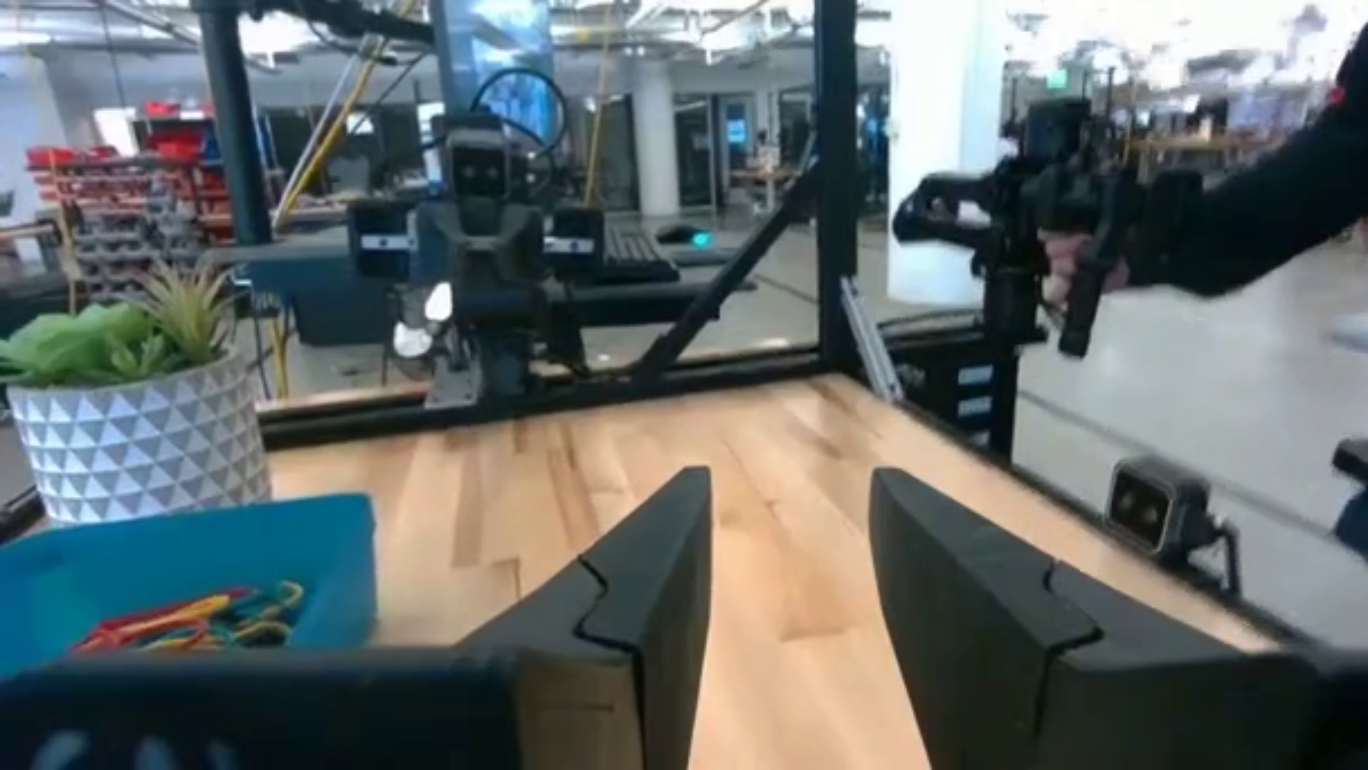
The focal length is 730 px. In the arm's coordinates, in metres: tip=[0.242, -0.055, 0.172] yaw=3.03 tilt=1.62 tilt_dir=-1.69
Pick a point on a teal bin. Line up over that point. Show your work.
Teal bin: pixel (86, 575)
Going straight down, the gripper lands: below the image
Gap right in the image ~ -0.320 m
Gap up in the image ~ 0.199 m
Image right, in the arm's axes = (cos(yaw), sin(yaw)) = (cos(3.03), sin(3.03)) = (-0.994, 0.111)
Image up, in the arm's axes = (-sin(yaw), cos(yaw)) = (-0.111, -0.994)
Move = gap right * image right + gap up * image up = -0.320 * (-0.994, 0.111) + 0.199 * (-0.111, -0.994) = (0.296, -0.233) m
New position = tip + move = (0.242, -0.055) + (0.296, -0.233) = (0.538, -0.288) m
Length of the move = sqrt(0.296**2 + (-0.233)**2) = 0.377 m
Lined up before moving (within 0.02 m)? 0.377 >= 0.02, so no
